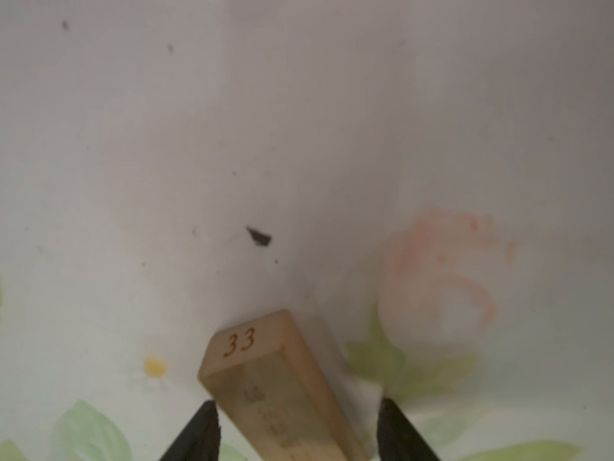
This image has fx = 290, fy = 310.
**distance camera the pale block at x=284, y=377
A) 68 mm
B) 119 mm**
A) 68 mm

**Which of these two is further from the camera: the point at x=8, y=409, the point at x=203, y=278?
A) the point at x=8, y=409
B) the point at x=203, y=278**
A) the point at x=8, y=409

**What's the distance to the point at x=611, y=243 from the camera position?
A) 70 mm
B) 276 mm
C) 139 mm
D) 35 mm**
A) 70 mm

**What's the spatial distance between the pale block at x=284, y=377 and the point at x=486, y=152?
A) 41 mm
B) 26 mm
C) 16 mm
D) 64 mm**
D) 64 mm

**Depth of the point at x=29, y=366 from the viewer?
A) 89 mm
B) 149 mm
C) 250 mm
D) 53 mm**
A) 89 mm

